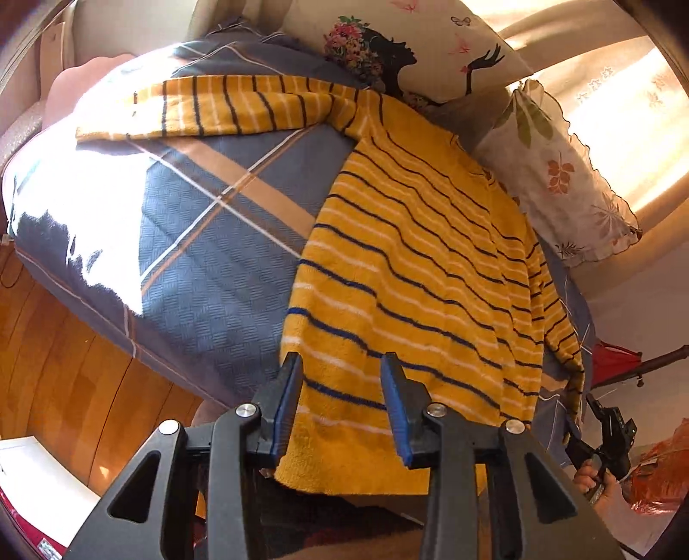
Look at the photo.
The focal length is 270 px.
[request] distance from camera to the spot at pixel (154,176)?
[reply] 6.9 inches
[request] Camera distance of the yellow striped sweater at (414,276)?
[reply] 9.5 inches
[request] Estimate depth: the bed at (207,259).
[reply] 6.9 inches
[request] Which lies at a shorter distance from the camera: the spot at pixel (553,253) or the spot at pixel (291,271)?
[reply] the spot at pixel (291,271)
